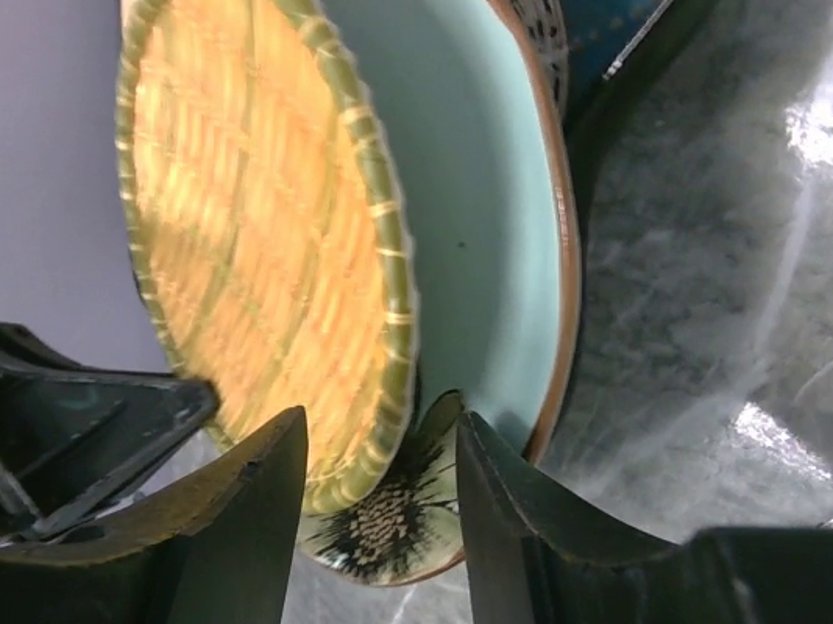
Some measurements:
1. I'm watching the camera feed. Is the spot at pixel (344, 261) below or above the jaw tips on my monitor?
Above
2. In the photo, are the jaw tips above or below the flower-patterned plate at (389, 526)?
Above
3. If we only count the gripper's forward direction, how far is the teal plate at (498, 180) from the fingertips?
26 mm
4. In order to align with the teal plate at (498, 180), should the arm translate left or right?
Right
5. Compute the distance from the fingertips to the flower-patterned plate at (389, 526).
49 mm
